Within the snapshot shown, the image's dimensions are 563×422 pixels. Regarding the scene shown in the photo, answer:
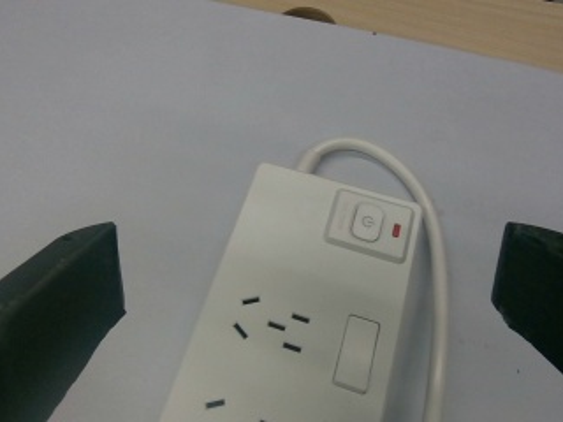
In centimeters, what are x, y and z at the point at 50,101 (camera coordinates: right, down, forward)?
(-15.3, -7.3, 24.7)

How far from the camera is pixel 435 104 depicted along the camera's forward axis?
24.1 cm

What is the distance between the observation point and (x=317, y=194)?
0.190 meters

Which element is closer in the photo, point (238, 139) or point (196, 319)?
point (196, 319)

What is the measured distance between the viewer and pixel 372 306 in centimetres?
16.9

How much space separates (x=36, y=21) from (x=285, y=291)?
0.275 m

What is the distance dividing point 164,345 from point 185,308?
2.0 centimetres

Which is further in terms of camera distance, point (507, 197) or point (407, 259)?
point (507, 197)

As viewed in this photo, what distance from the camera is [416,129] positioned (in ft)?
0.768

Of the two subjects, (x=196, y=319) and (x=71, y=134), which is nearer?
(x=196, y=319)

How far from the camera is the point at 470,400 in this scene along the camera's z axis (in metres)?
0.177

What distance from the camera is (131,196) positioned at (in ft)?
0.717

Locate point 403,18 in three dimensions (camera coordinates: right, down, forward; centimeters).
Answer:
(9.6, -15.1, 30.0)

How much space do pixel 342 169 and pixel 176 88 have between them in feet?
0.397

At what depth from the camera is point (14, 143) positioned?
0.767 ft

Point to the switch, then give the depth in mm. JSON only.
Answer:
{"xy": [368, 225], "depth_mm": 181}

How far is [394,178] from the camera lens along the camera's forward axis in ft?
0.724

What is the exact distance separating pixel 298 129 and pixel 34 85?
18.2 centimetres

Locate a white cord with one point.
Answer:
(438,271)
